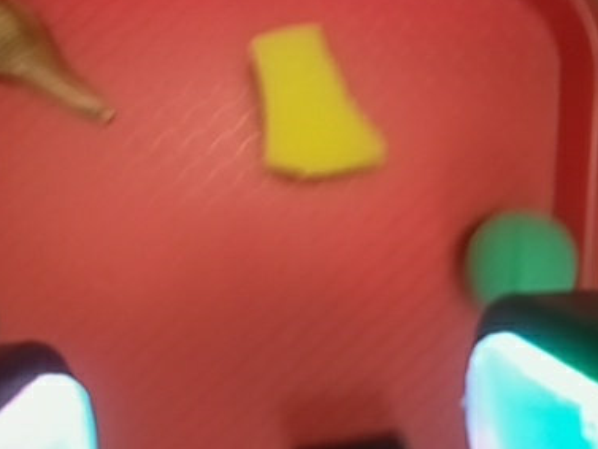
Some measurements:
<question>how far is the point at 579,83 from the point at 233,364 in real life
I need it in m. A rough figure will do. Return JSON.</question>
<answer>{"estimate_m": 0.19}</answer>
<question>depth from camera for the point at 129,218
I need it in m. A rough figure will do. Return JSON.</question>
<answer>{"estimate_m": 0.21}</answer>
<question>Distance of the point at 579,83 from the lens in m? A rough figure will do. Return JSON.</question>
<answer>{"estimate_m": 0.21}</answer>
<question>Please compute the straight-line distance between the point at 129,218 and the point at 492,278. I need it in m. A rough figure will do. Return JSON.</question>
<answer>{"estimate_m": 0.14}</answer>
